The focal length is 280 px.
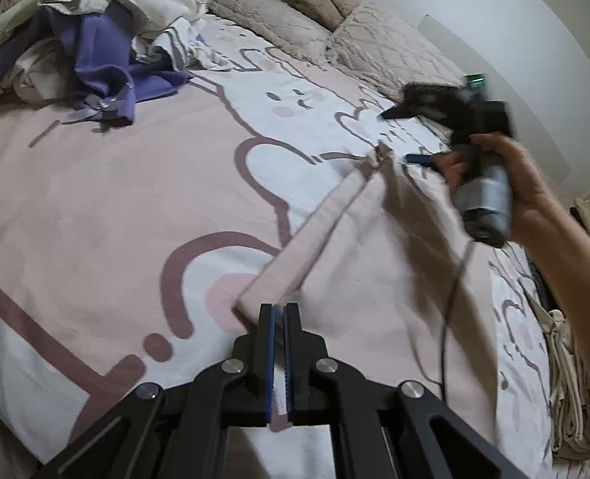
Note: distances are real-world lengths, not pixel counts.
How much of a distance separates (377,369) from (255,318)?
0.082 m

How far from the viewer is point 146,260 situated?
0.428 feet

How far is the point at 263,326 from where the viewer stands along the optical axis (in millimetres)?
100

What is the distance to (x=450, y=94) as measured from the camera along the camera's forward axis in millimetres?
215

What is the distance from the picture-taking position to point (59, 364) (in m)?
0.077

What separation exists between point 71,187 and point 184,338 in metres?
0.119

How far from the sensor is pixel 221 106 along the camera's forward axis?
27.7 cm

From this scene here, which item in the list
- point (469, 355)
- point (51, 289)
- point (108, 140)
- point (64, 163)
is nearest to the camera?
point (51, 289)

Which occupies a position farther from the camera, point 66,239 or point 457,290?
point 457,290

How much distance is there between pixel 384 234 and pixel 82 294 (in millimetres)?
227

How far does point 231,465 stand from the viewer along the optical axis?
9.0cm

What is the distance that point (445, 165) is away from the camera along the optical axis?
23.3 cm

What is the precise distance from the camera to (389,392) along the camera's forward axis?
2.64 inches

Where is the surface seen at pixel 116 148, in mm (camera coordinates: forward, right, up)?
(165, -132, 69)

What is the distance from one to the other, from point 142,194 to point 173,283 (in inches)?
2.59

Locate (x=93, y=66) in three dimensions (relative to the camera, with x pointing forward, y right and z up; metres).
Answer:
(0.151, -0.169, 0.151)

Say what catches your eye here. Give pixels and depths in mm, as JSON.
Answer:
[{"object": "bed", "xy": [78, 186], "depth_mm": 131}, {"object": "pink garment", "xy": [369, 258], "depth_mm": 206}]

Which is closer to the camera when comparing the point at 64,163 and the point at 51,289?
the point at 51,289
